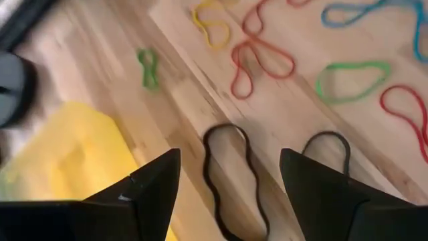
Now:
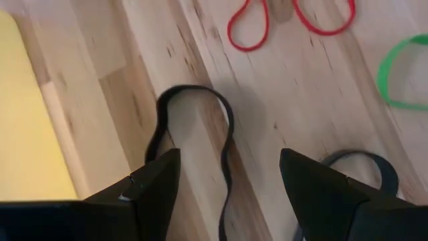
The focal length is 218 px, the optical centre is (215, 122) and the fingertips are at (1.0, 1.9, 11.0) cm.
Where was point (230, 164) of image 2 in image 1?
[254, 164]
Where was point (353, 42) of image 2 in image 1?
[300, 77]
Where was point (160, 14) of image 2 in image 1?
[193, 94]
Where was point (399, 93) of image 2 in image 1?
[333, 95]
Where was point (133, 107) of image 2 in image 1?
[189, 149]
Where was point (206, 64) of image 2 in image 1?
[225, 112]
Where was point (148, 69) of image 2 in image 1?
[193, 125]
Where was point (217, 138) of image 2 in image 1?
[241, 151]
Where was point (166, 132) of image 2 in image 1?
[211, 156]
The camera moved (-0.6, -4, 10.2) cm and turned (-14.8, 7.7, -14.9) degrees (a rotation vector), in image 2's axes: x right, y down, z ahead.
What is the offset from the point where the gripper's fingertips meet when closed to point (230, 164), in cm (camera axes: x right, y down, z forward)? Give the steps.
Match in image 1: (254, 164)
Lens distortion: small
With the camera's turn undone = (254, 164) rotated by (14.8, -7.7, 14.9) degrees = (220, 112)
Disparity in y = 112 - 164 = -52 px
Pixels from centre = 112 - 122 = -10 px
Depth = (focal length * move down - pixels from centre * move ahead) / disparity = (218 * (-4) - (-10) * 10.2) / (-52) = (-872 - (-102)) / (-52) = -770 / (-52) = 14.8 cm
Right of the camera = (x - centre x) * depth / focal length = (230 - 215) * 14.8 / 218 = 1.0 cm
Down from the camera = (y - centre y) * depth / focal length = (164 - 122) * 14.8 / 218 = 2.9 cm
From the fingertips = (right, down, depth) - fingertips = (1.0, 2.9, 14.8) - (1.0, 1.9, 11.0) = (0.0, 1.0, 3.8) cm
Would closing now pinch that exact spot? no
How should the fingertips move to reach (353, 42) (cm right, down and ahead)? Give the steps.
Match in image 1: (300, 77)
Lens distortion: small
With the camera's turn undone = (300, 77) rotated by (14.8, -7.7, 14.9) degrees = (289, 39)
Disparity in x = 289 - 353 = -64 px
Pixels from centre = 289 - 215 = 74 px
Depth = (focal length * move right - pixels from centre * move ahead) / disparity = (218 * (-0.6) - 74 * 10.2) / (-64) = (-130.8 - 754.8) / (-64) = -885.6 / (-64) = 13.8 cm
Right of the camera ≈ 8.9 cm
Down from the camera ≈ -5.1 cm
From the fingertips = (right, down, depth) - fingertips = (8.9, -5.1, 13.8) - (1.0, 1.9, 11.0) = (7.9, -7.0, 2.8) cm
Would closing now pinch that exact spot? no
